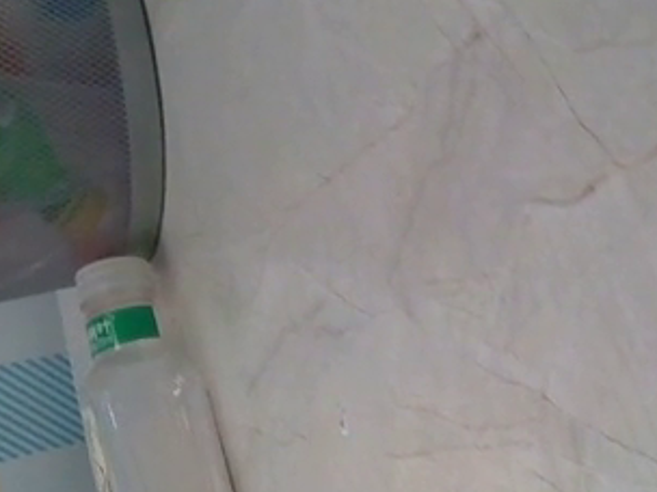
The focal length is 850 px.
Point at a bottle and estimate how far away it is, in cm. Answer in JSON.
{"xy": [158, 465], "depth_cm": 41.7}
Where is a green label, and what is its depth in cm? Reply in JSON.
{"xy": [119, 326], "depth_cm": 43.5}
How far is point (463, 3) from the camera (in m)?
0.218
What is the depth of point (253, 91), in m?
0.334
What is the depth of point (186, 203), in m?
0.421
